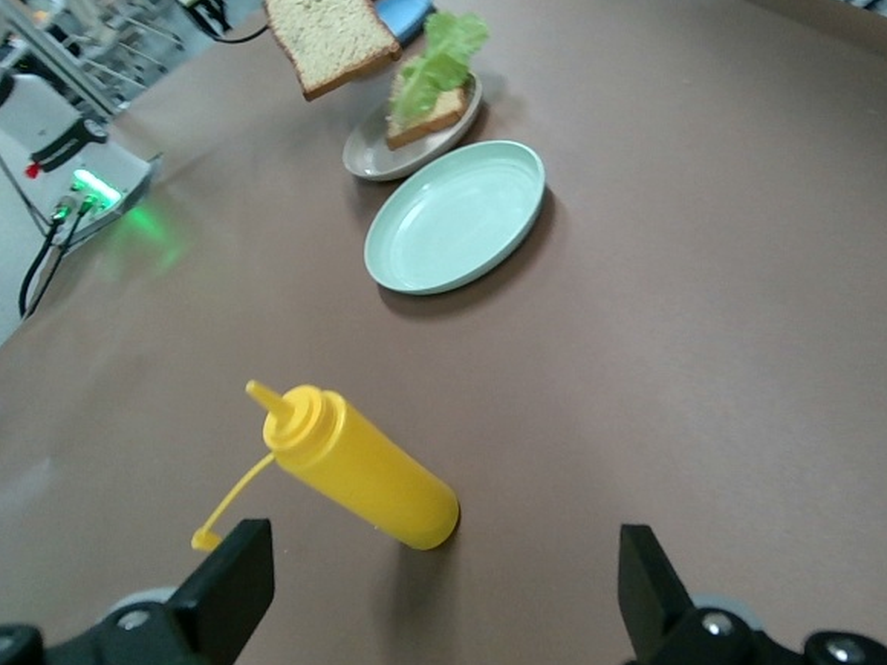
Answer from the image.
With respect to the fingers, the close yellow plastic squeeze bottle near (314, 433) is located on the left.
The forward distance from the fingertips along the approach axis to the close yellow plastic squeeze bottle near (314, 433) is 13.3 cm.
